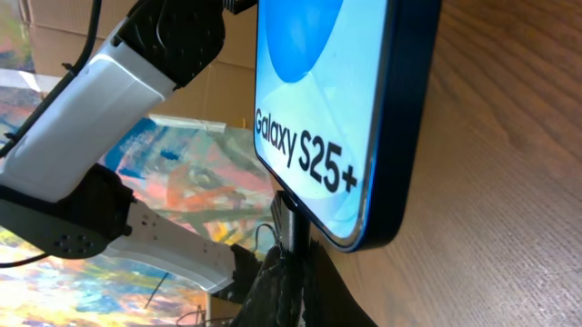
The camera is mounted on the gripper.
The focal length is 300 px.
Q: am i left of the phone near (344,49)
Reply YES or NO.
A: YES.
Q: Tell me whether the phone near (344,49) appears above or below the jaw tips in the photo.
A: Above.
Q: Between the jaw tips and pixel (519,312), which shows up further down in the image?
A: Pixel (519,312).
